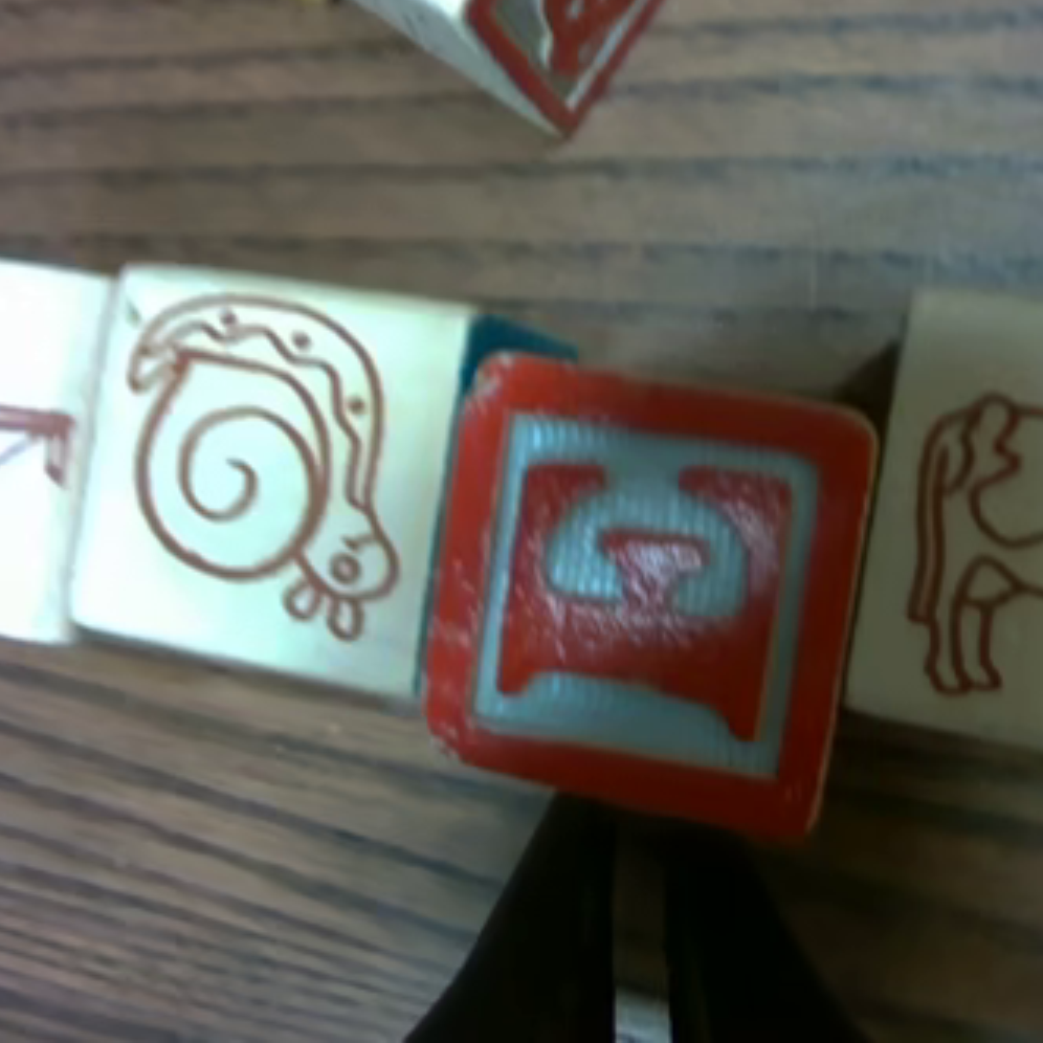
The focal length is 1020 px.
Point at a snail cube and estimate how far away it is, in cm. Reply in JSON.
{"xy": [278, 381], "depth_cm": 7.7}
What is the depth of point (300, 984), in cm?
10.9
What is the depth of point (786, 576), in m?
0.070
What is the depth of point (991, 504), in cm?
6.7
